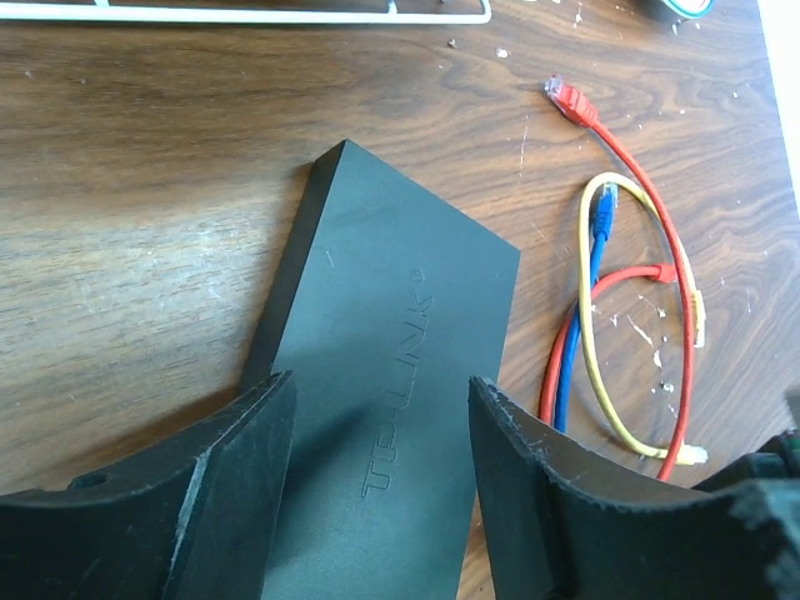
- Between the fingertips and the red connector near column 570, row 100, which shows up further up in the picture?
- the red connector near column 570, row 100
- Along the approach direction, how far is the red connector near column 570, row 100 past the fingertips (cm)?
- around 21.3 cm
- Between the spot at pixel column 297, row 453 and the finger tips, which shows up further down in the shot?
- the spot at pixel column 297, row 453
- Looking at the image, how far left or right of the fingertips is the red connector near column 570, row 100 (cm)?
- 11.1 cm to the right
